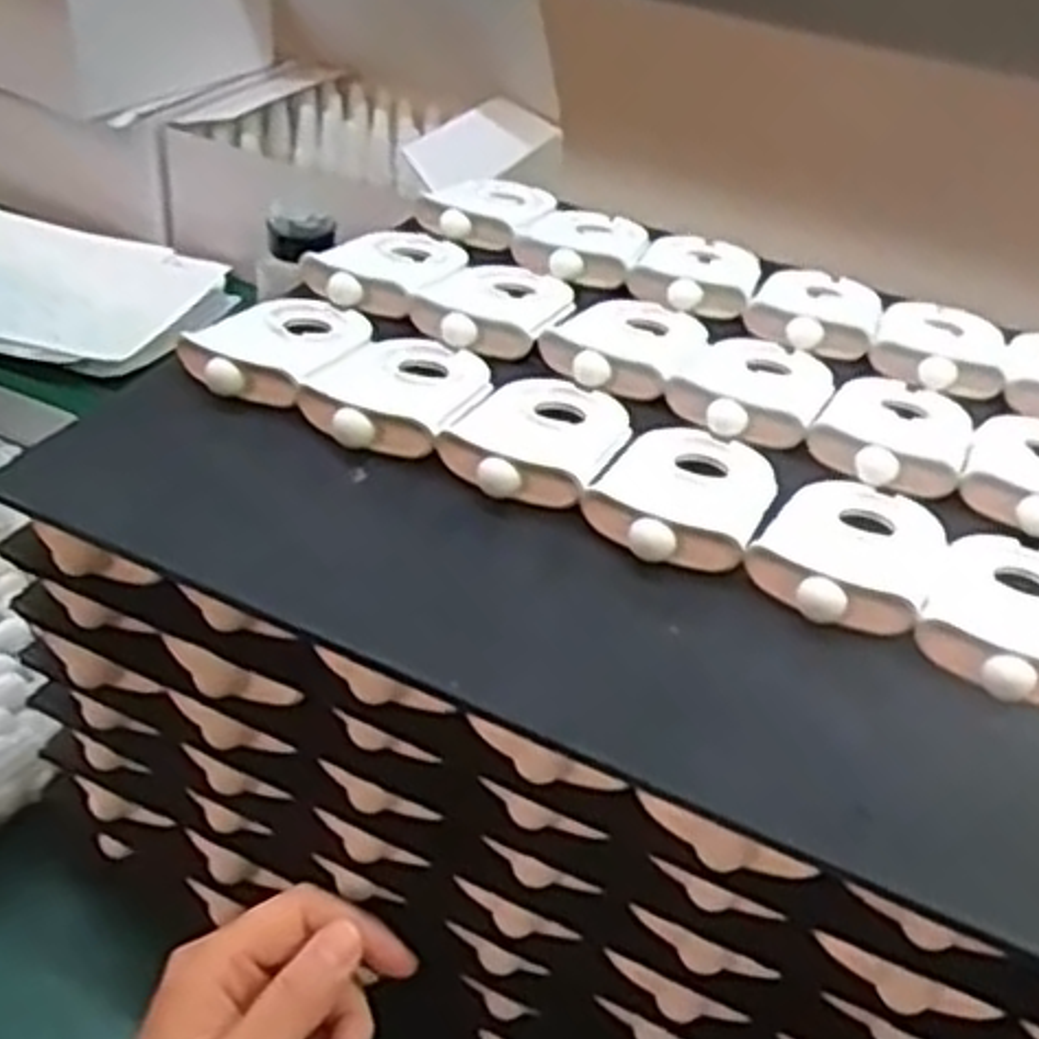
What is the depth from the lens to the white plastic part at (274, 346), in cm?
52.3
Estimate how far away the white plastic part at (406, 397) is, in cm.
49.8
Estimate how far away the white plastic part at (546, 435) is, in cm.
48.4
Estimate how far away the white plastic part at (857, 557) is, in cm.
44.3
